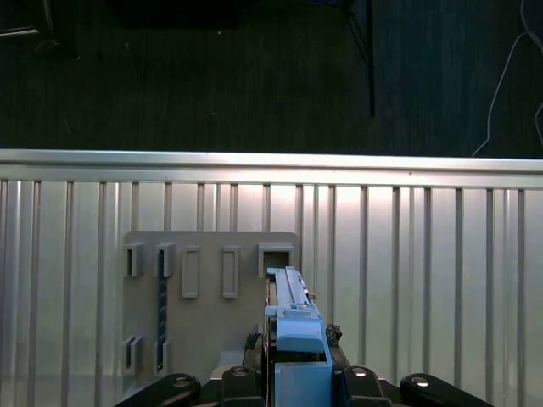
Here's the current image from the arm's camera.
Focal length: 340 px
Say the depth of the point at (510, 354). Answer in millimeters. 411
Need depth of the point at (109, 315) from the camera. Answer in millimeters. 399
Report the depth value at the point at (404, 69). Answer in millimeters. 1244
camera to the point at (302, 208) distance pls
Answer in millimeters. 409
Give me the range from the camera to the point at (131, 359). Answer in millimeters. 369
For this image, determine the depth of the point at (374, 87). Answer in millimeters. 1239
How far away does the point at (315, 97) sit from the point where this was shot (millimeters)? 1228
